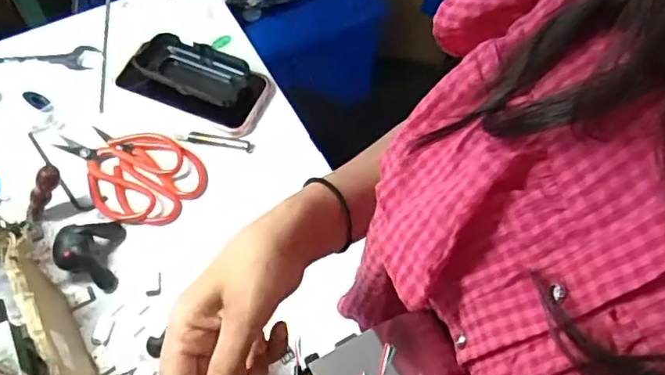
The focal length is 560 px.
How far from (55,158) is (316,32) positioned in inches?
26.83

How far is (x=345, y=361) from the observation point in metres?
0.31

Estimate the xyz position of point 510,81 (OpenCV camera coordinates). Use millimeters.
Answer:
(87, -52, 276)

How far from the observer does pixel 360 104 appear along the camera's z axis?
1.29 m

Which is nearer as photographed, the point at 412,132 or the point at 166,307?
the point at 412,132

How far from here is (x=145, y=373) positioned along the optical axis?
0.44m

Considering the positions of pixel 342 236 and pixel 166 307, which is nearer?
pixel 342 236

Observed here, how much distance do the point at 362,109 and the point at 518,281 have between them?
1.06 metres

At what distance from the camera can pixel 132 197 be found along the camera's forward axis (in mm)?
511

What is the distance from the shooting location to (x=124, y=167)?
1.707ft

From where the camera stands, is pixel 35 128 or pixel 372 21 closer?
pixel 35 128

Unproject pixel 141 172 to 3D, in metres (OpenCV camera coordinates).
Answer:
(-0.175, -0.014, 0.514)

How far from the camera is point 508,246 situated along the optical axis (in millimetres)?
275

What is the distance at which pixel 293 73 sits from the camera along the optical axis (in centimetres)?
112.6

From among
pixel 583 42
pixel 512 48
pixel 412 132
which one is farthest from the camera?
pixel 412 132

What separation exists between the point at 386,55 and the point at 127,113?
820mm

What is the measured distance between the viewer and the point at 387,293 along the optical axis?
0.37 m

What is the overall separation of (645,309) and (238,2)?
913 mm

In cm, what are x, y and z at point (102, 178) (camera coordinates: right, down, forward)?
(-21.0, -0.8, 51.0)

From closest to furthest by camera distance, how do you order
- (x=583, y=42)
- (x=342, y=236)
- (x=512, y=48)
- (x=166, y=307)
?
(x=583, y=42)
(x=512, y=48)
(x=342, y=236)
(x=166, y=307)

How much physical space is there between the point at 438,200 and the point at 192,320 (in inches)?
5.89

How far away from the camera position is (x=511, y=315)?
0.881 feet

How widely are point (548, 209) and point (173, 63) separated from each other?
0.43 metres
